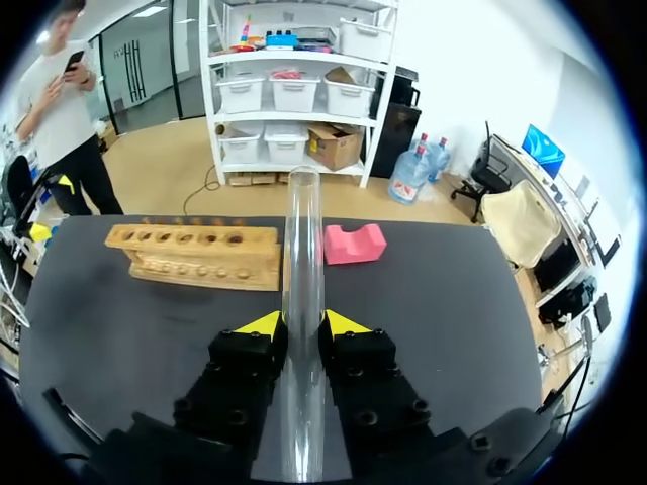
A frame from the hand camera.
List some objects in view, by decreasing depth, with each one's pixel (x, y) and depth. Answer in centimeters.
- white storage shelf: [263, 164]; 149.4 cm
- white plastic bin: [286, 141]; 134.7 cm
- cardboard box: [337, 147]; 134.6 cm
- white plastic bin: [240, 140]; 133.2 cm
- white storage shelf: [319, 113]; 120.0 cm
- white plastic bin: [346, 99]; 110.6 cm
- white plastic bin: [296, 95]; 108.6 cm
- white plastic bin: [240, 93]; 104.4 cm
- pink foam block: [367, 244]; 29.4 cm
- wooden test tube rack: [212, 257]; 25.0 cm

